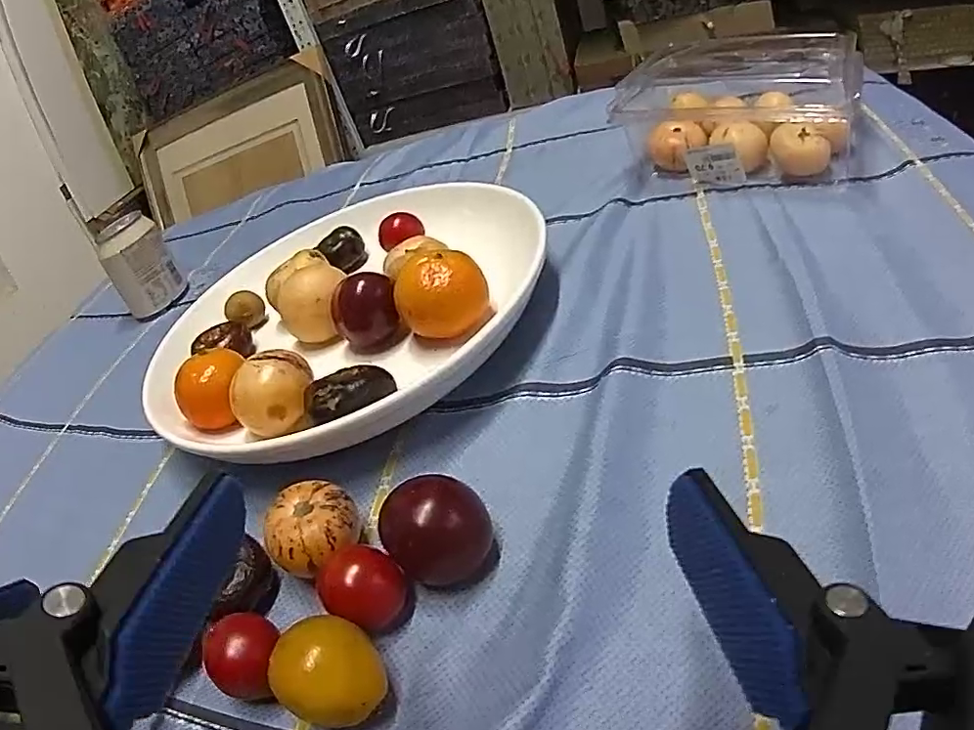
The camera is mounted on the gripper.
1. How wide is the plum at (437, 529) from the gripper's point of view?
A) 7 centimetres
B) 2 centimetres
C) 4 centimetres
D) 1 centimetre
C) 4 centimetres
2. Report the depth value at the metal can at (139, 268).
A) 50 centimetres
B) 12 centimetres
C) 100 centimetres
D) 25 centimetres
A) 50 centimetres
